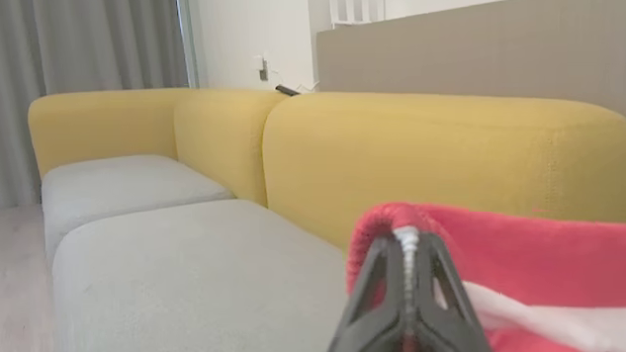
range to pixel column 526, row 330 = 4.7 in
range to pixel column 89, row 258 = 45.4 in
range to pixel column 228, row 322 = 30.1 in
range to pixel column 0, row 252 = 92.9 in
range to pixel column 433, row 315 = 3.0 in
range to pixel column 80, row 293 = 39.1 in
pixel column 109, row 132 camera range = 106.3 in
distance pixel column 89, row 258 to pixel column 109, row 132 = 66.3 in
